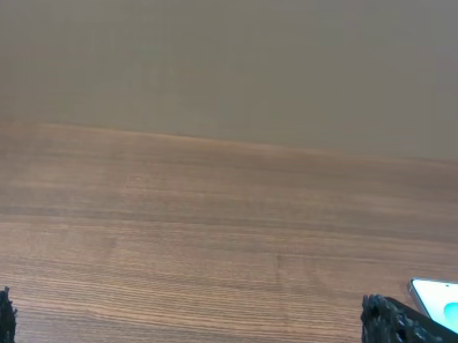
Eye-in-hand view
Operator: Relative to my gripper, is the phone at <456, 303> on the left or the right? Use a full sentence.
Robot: Relative to the end effector, the phone at <456, 303> falls on the right.
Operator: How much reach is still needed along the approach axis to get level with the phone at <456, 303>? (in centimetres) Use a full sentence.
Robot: The approach depth from the fingertips to the phone at <456, 303> is about 18.1 centimetres.
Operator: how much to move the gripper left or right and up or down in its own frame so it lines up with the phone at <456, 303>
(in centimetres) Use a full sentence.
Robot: In the end effector's frame, pointing the fingers straight at the phone at <456, 303> calls for a shift of 23.4 centimetres right and 17.3 centimetres down.
